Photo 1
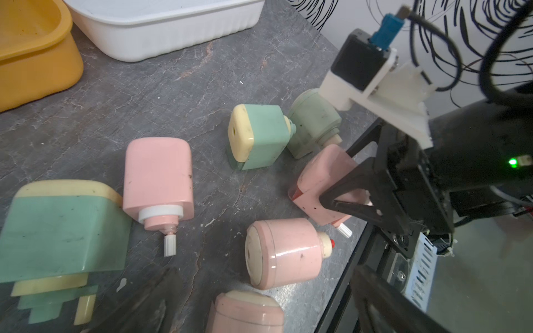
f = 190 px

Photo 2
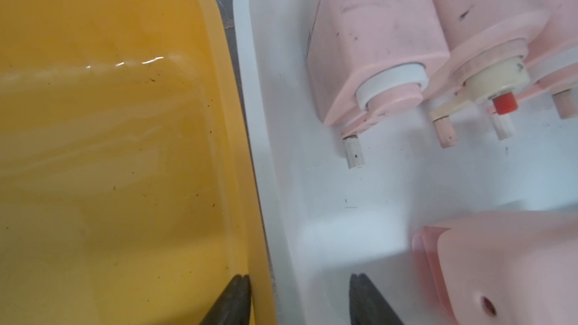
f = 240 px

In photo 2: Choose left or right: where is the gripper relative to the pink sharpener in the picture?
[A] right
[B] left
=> B
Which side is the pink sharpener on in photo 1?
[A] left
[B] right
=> A
